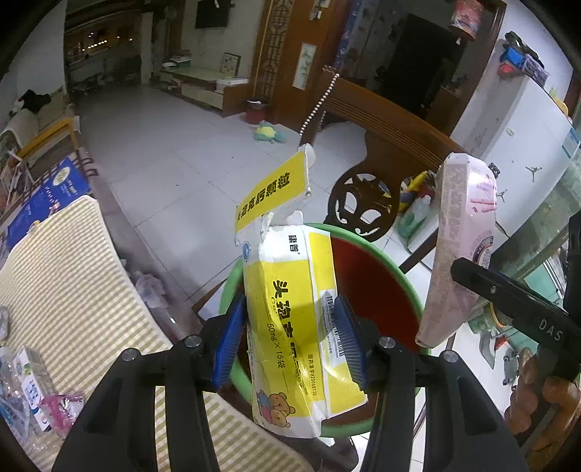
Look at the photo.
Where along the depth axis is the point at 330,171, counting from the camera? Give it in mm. approx. 1781 mm
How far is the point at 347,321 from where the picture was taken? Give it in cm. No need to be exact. approx. 9 cm
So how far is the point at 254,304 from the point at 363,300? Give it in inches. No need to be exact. approx. 10 in
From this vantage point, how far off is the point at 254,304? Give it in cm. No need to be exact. approx. 10 cm
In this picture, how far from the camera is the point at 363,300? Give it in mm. approx. 328 mm
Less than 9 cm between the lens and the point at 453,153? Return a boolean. false
